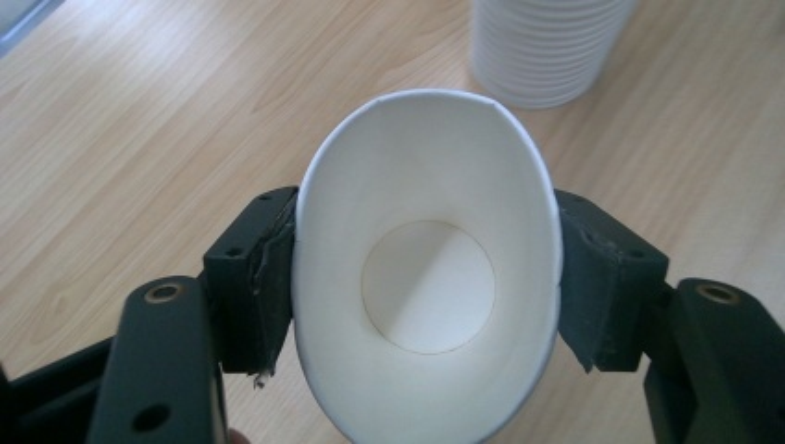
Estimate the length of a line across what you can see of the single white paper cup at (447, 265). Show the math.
Actual span ≈ 6.1 cm
Edge pixels: (295, 263), (560, 268)
Span in pixels = √((560 - 295)² + (268 - 263)²) = 265 px
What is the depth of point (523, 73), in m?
0.197
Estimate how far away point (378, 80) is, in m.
0.242
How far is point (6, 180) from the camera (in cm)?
26.2
